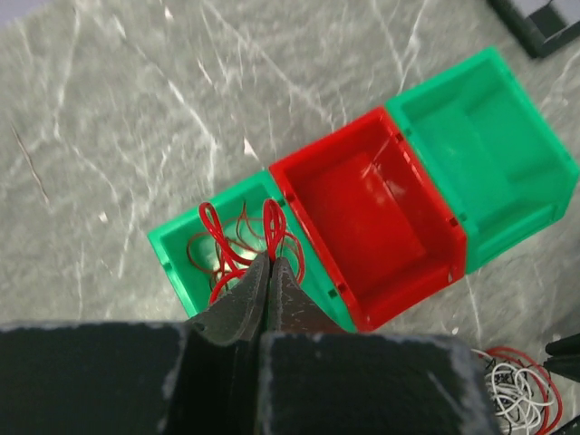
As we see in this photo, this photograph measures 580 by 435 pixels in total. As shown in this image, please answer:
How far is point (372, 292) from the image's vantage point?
0.371 m

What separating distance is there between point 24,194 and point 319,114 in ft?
1.124

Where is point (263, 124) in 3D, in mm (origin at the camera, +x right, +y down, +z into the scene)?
(-29, -108, 402)

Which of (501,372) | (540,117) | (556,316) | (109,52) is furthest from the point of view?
(109,52)

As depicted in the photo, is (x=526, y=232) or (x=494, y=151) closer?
(x=526, y=232)

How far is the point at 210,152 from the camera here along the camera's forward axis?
0.398 m

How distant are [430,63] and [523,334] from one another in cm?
31.7

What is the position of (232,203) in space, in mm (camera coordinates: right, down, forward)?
(-51, -15, 320)

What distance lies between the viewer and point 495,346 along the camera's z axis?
368mm

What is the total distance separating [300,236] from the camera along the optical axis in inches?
12.02

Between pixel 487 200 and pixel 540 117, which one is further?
pixel 487 200

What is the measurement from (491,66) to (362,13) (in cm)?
17.1

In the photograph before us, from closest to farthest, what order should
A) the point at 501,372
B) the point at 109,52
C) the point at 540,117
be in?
the point at 540,117
the point at 501,372
the point at 109,52

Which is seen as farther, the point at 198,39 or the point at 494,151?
the point at 198,39

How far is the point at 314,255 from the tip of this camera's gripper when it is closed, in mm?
158

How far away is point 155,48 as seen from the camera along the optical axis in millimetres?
415

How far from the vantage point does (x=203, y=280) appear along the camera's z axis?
35.2cm

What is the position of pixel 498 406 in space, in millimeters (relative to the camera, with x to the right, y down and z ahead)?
(205, 182, 342)

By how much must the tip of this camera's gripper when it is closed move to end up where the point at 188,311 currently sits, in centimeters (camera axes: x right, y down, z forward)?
(-7.7, 5.8, 14.4)

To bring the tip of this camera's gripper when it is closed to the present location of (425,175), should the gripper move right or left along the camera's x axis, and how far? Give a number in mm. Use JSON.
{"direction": "right", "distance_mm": 126}

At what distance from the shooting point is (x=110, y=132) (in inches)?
15.81

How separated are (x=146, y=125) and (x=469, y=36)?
39.2cm

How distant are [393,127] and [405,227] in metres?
0.115

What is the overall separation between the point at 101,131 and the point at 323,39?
0.911ft

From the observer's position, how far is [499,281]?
1.236 ft

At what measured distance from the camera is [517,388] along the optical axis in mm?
342

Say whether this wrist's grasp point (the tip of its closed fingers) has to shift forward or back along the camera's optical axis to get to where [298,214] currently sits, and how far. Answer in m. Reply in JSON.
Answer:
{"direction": "forward", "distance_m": 0.157}
